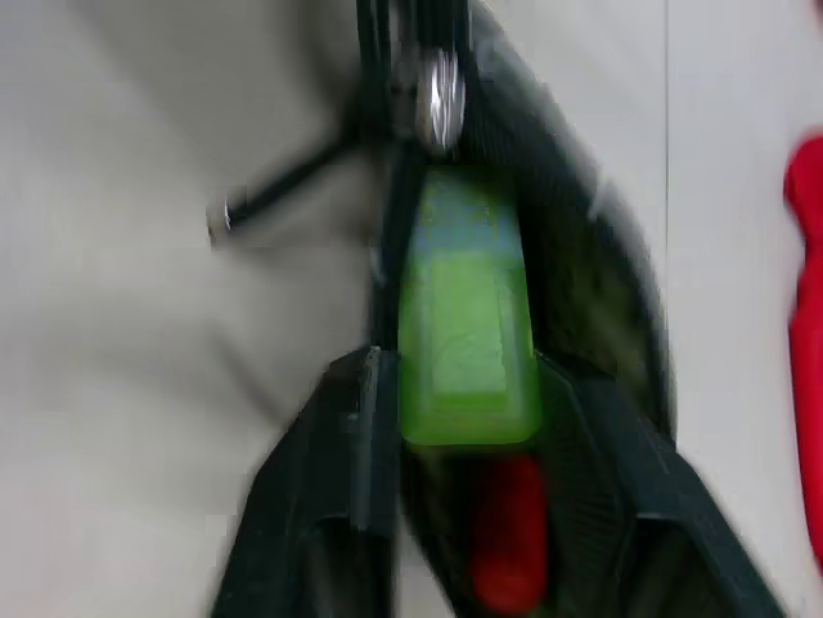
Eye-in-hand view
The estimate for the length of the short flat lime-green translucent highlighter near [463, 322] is 5.4 cm.
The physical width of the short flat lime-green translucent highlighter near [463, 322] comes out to 2.4 cm.
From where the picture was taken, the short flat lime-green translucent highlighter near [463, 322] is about 9.1 cm away.
